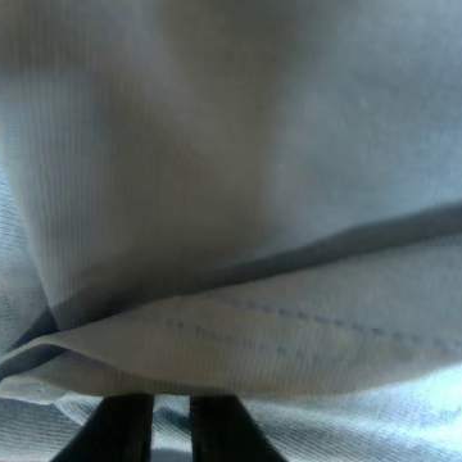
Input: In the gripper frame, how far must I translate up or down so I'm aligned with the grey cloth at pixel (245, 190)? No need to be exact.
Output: 4 cm up
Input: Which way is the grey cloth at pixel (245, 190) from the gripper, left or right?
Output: right
